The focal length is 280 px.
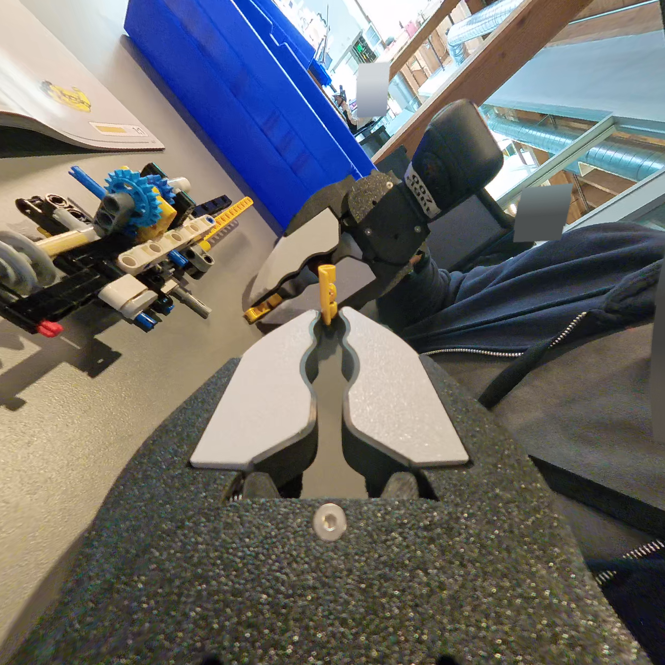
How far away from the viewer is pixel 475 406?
7.7 centimetres

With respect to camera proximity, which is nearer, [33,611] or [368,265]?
[33,611]

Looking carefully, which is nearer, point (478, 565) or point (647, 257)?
point (478, 565)

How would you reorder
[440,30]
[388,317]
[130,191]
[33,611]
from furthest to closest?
1. [440,30]
2. [388,317]
3. [130,191]
4. [33,611]

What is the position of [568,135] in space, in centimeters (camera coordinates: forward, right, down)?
(302.2, 255.3, -212.9)

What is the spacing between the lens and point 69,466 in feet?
0.33

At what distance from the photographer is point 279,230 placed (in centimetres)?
31.6

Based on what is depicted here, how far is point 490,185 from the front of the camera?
3846 millimetres

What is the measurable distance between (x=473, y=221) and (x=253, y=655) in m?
0.90

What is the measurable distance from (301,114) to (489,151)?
19.2 centimetres

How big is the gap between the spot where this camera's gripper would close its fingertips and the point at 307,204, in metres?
0.11

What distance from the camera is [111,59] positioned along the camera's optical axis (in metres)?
0.25

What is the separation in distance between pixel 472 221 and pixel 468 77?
110.3 cm

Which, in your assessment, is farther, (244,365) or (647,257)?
(647,257)

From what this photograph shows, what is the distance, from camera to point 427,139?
0.15m

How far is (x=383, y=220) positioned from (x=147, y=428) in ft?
0.65

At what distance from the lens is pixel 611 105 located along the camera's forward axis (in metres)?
2.31

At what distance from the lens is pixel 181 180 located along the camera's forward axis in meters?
0.14

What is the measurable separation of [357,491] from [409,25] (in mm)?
6569

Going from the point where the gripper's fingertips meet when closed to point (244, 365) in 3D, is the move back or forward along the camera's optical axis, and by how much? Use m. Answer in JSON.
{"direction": "back", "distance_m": 0.052}

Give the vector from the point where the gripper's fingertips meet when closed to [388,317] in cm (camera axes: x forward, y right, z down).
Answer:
(26.3, 8.2, -1.3)

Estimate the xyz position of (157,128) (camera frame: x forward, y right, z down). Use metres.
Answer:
(0.245, -0.153, -0.179)

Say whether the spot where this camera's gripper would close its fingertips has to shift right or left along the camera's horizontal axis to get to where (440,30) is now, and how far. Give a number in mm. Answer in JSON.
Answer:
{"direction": "right", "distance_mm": 1756}

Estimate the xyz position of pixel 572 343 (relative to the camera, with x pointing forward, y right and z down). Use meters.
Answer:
(0.253, 0.218, 0.010)

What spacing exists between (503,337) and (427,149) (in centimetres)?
21.8

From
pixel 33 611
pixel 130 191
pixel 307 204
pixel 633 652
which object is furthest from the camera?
pixel 307 204

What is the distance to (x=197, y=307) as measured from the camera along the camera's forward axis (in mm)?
171
